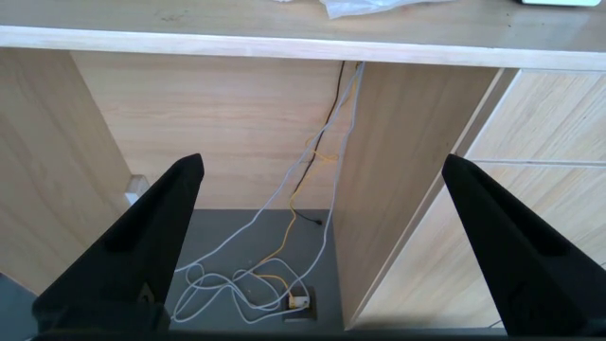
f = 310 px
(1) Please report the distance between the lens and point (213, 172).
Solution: Approximately 43.1 inches.
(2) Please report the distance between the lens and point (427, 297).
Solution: Approximately 29.1 inches.
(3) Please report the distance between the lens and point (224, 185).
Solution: Approximately 45.0 inches.
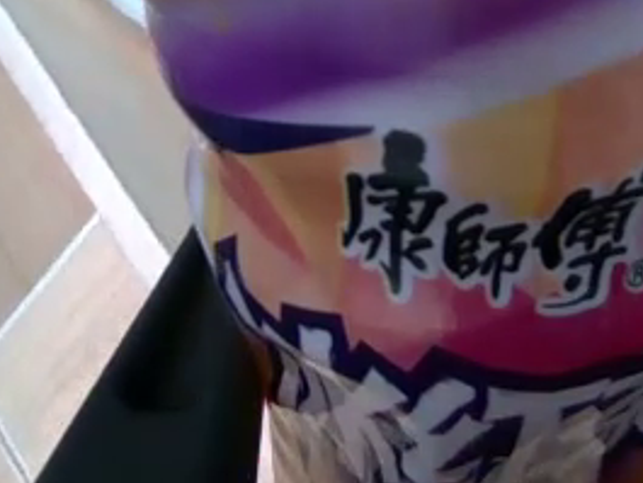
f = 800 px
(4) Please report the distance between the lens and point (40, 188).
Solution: Approximately 43.3 inches.
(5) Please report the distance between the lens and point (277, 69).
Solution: Approximately 2.4 inches.
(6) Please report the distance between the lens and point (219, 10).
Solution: Approximately 2.5 inches.
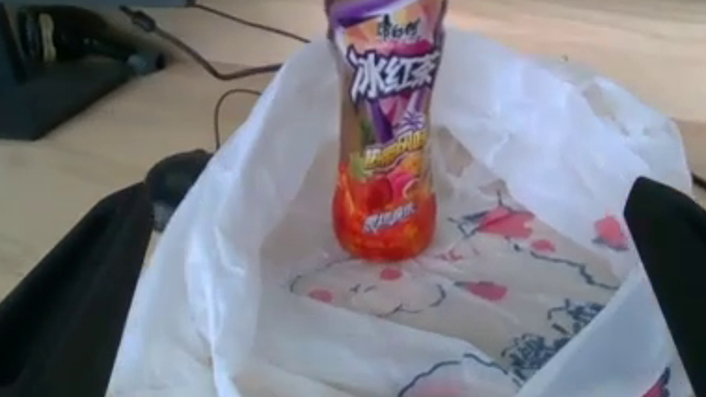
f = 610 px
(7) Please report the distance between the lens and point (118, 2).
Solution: Approximately 20.8 inches.
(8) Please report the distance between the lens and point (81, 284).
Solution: Approximately 3.5 inches.
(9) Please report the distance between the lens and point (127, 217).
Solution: Approximately 4.1 inches.
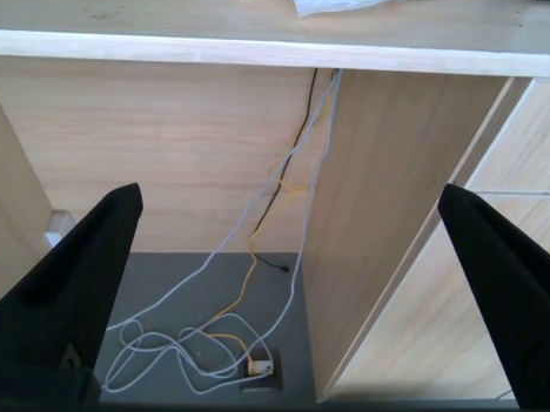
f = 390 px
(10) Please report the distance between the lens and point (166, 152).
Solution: Approximately 37.4 inches.
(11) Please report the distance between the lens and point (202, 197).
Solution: Approximately 42.1 inches.
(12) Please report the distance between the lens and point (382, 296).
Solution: Approximately 22.8 inches.
